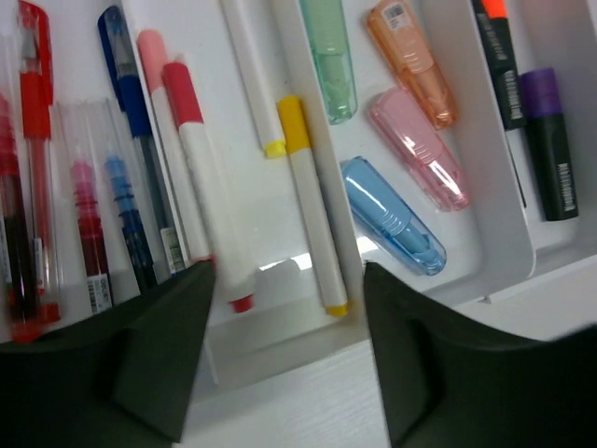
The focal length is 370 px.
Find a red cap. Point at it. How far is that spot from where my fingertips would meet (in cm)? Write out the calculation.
Where the fingertips would meet: pixel (285, 270), depth ≈ 14.9 cm
Red cap: pixel (185, 107), depth ≈ 17.6 cm
Forward = object depth - fingertip depth = 17.6 - 14.9 = 2.7 cm
Right of the fingertips ≈ -5.0 cm
Down from the fingertips ≈ -7.5 cm
Distance = sqrt(forward^2 + right^2 + down^2) = sqrt(2.7^2 + (-5.0)^2 + (-7.5)^2) = 9.4 cm
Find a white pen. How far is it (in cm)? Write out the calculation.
Position in the image: (259, 95)
Edge pixels: (243, 80), (267, 74)
Size in pixels = sqrt((267 - 243)^2 + (80 - 74)^2) = 25 px
True size ≈ 1.3 cm
Depth = focal length * true size / size in pixels = 370 * 1.3 / 25 = 19.2 cm
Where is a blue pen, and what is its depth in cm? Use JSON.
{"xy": [123, 72], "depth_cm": 17.6}
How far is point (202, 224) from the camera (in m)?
0.18
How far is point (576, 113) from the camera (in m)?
0.25
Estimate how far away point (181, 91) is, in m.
0.18
